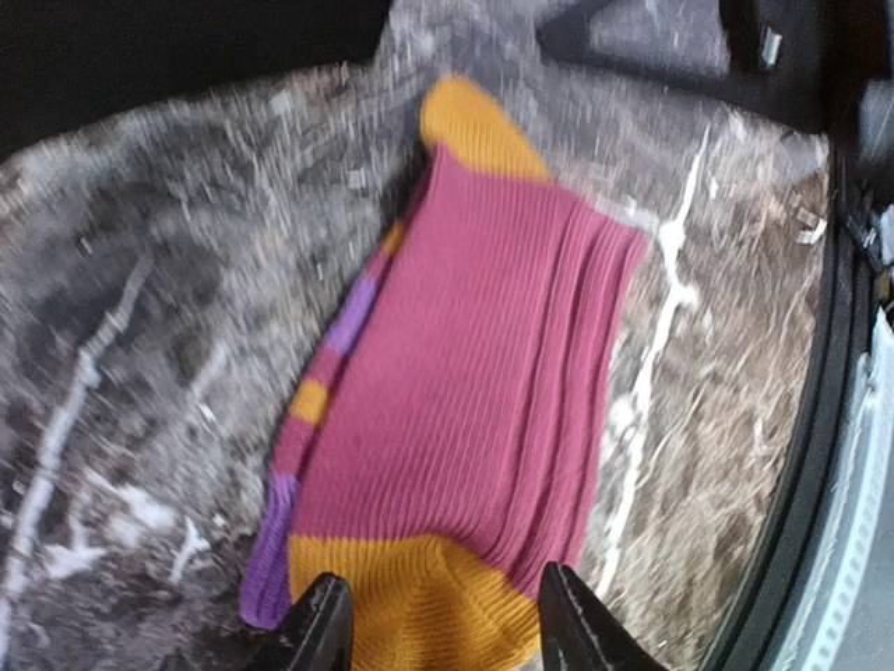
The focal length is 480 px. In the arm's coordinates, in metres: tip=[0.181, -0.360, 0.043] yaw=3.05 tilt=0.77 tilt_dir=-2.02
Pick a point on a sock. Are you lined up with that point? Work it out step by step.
Sock: at (449, 471)
Spot straight below the gripper: (418, 571)
Offset right in the picture ≈ 0.008 m
Offset up in the picture ≈ 0.025 m
Picture right, in the arm's axes = (cos(yaw), sin(yaw)) = (cos(3.05), sin(3.05)) = (-0.996, 0.091)
Picture up, in the arm's axes = (-sin(yaw), cos(yaw)) = (-0.091, -0.996)
Move = offset right × picture right + offset up × picture up = 0.008 × (-0.996, 0.091) + 0.025 × (-0.091, -0.996) = (-0.010, -0.024) m
Goal = tip + move = (0.181, -0.360) + (-0.010, -0.024) = (0.171, -0.384) m
Length of the move = √((-0.010)² + (-0.024)²) = 0.026 m
Lined up (within 0.02 m)? 0.026 ≥ 0.02, so no
